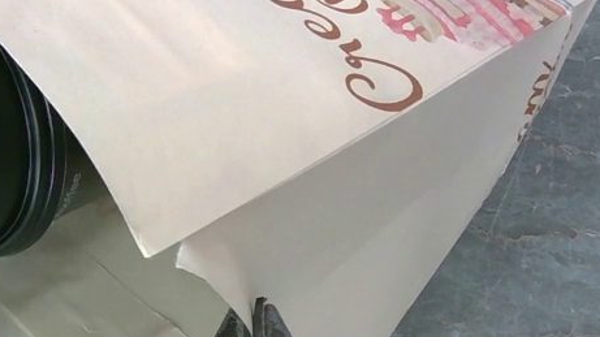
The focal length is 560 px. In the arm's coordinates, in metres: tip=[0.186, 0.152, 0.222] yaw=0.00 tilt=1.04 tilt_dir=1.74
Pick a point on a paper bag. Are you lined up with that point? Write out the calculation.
Paper bag: pixel (296, 83)
Where the gripper would land if lowered straight down: (354, 321)
Gap right in the picture ~ 0.013 m, after correcting for the viewing angle (in raw pixels, the point is left of the landing spot)
Gap up in the picture ~ 0.061 m
Picture right, in the arm's axes = (cos(yaw), sin(yaw)) = (cos(0.00), sin(0.00)) = (1.000, 0.000)
Picture up, in the arm's axes = (-sin(yaw), cos(yaw)) = (0.000, 1.000)
Move = gap right * picture right + gap up * picture up = 0.013 * (1.000, 0.000) + 0.061 * (0.000, 1.000) = (0.013, 0.061) m
New position = tip + move = (0.186, 0.152) + (0.013, 0.061) = (0.199, 0.213) m
Distance to move = sqrt(0.013**2 + 0.061**2) = 0.062 m
Lined up (within 0.02 m)? 0.062 >= 0.02, so no
